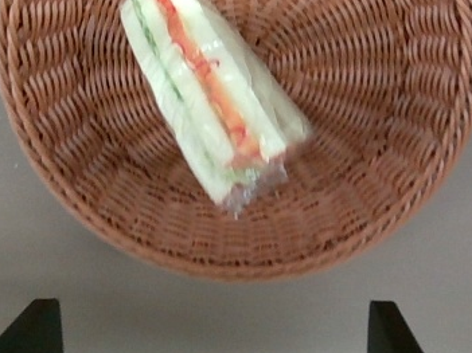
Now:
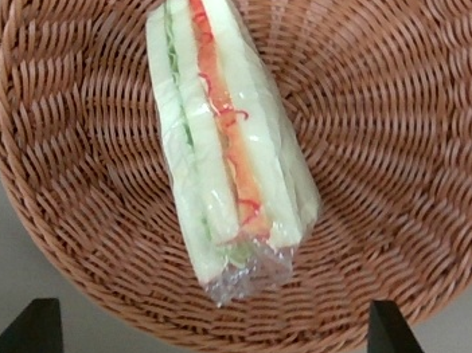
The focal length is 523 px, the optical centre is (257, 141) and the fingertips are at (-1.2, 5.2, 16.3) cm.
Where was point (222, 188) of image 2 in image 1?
[212, 123]
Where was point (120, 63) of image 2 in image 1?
[110, 57]
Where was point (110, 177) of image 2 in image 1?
[132, 157]
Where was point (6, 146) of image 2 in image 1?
[37, 150]
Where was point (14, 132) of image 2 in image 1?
[40, 137]
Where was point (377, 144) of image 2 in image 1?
[346, 62]
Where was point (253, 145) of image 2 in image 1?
[229, 84]
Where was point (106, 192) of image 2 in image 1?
[132, 170]
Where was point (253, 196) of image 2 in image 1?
[238, 123]
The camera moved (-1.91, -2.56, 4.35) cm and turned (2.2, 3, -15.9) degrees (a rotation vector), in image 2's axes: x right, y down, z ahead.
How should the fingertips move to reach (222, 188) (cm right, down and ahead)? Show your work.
Match in image 1: (212, 123)
Lens distortion: small
Without the rotation = (212, 123) rotated by (-2.2, -3, 15.9) degrees = (189, 127)
Parallax in y = 127 - 188 = -61 px
Pixels from centre = 127 - 141 = -14 px
Depth = (focal length · move down - pixels from centre · move ahead) / parallax = (523 · (-2.56) - (-14) · 4.35) / (-61) = (-1338.88 - (-60.9)) / (-61) = -1277.98 / (-61) = 21.0 cm
Right of the camera = (x - centre x) · depth / focal length = (222 - 257) · 21.0 / 523 = -1.4 cm
Down from the camera = (y - centre y) · depth / focal length = (188 - 141) · 21.0 / 523 = 1.9 cm
Offset = (right, down, depth) - fingertips = (-1.4, 1.9, 21.0) - (-1.2, 5.2, 16.3) = (-0.2, -3.3, 4.7) cm
Between the fingers? no
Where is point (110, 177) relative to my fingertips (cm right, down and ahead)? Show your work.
Match in image 1: (132, 157)
Lens distortion: small
Without the rotation = (132, 157) rotated by (-2.2, -3, 15.9) degrees = (101, 138)
Parallax in y = 138 - 177 = -39 px
Pixels from centre = 138 - 141 = -3 px
Depth = (focal length · move down - pixels from centre · move ahead) / parallax = (523 · (-2.56) - (-3) · 4.35) / (-39) = (-1338.88 - (-13.05)) / (-39) = -1325.83 / (-39) = 34.0 cm
Right of the camera = (x - centre x) · depth / focal length = (110 - 257) · 34.0 / 523 = -9.6 cm
Down from the camera = (y - centre y) · depth / focal length = (177 - 141) · 34.0 / 523 = 2.3 cm
Offset = (right, down, depth) - fingertips = (-9.6, 2.3, 34.0) - (-1.2, 5.2, 16.3) = (-8.4, -2.9, 17.7) cm
Between the fingers? no
